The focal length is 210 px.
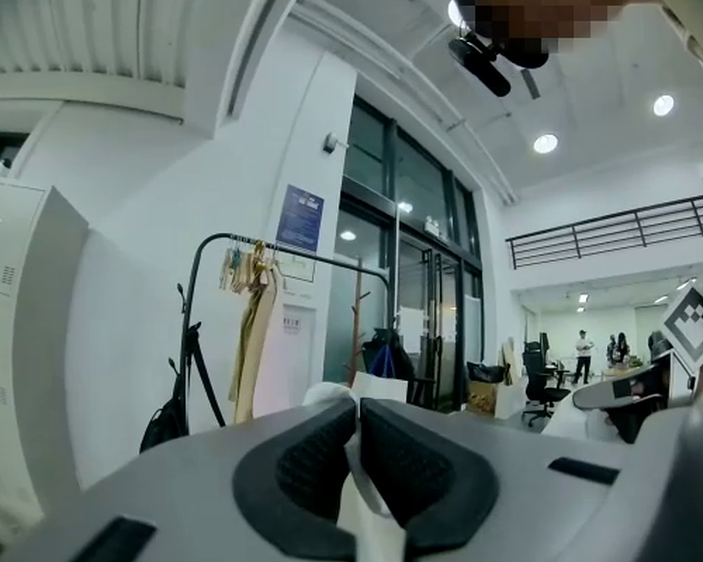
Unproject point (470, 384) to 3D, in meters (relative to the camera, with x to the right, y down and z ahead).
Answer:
(2.025, 1.748, 3.095)

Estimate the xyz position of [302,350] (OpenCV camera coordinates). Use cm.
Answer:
(-33.3, 47.3, 139.0)

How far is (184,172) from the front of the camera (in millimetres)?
1082

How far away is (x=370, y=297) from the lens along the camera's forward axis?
227.5cm

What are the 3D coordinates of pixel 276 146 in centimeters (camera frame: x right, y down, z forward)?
(-58.4, -104.8, 147.5)

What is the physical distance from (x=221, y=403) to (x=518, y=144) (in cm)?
632.9

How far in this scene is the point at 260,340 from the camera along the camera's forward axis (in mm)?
641

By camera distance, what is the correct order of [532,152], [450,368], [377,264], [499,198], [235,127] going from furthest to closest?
[499,198], [532,152], [450,368], [377,264], [235,127]

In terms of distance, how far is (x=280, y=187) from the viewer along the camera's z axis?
1441 millimetres

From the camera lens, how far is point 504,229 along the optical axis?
4.930m

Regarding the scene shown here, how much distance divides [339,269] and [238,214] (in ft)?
3.531

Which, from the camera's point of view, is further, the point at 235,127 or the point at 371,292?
the point at 371,292

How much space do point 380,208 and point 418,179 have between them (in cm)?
158.0

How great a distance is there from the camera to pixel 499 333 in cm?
368.2

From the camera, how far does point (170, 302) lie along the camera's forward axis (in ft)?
3.166

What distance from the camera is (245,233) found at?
1.264 meters

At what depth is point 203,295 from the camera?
42.32 inches

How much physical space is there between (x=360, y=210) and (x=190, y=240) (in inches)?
69.85

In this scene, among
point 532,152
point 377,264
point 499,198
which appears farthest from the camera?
point 499,198

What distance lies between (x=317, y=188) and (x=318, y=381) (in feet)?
4.770

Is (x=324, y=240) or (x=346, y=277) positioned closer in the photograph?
(x=324, y=240)

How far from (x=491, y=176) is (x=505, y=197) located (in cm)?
105.9

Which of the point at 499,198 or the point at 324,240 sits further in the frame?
the point at 499,198
